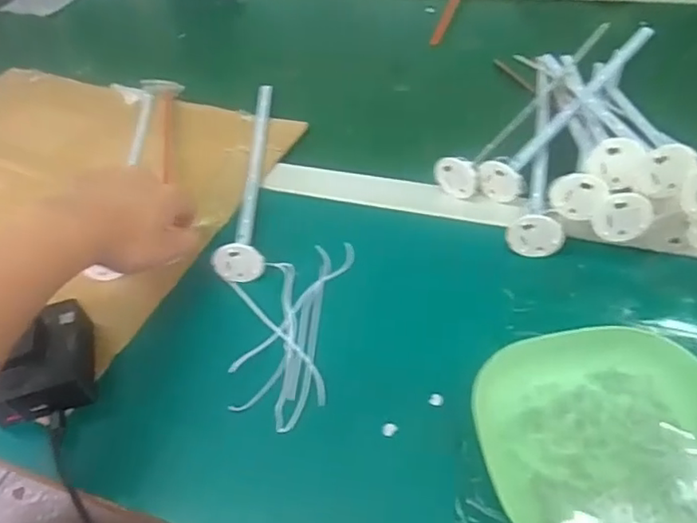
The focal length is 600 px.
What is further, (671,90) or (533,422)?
(671,90)

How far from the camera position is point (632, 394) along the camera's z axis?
15.38 inches

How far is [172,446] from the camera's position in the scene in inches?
15.73

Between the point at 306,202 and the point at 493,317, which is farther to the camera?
the point at 306,202

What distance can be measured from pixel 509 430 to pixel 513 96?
0.41 meters

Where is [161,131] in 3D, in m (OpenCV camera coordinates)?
(-0.202, -0.139, 0.635)

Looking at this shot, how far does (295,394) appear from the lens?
412 mm

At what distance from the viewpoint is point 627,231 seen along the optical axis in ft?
1.43

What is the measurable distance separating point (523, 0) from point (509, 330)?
55.0cm

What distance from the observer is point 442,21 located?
0.76 m

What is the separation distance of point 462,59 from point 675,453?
1.658 ft

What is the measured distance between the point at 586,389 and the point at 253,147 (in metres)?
0.38

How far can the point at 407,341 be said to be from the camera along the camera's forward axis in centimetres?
43.6

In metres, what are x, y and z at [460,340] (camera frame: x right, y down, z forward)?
(0.080, 0.057, 0.432)

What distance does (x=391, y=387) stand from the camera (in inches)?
16.17

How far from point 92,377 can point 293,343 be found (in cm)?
15.0

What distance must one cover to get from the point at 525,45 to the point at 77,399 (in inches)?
24.13

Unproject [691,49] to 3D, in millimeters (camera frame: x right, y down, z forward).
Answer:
(369, -228, 665)

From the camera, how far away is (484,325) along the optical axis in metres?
0.44

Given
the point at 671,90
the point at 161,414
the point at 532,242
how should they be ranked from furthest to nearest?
the point at 671,90
the point at 532,242
the point at 161,414

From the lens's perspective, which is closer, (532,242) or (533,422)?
(533,422)

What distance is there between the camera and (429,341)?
435mm

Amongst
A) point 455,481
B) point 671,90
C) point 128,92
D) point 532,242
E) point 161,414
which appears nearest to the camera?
point 455,481
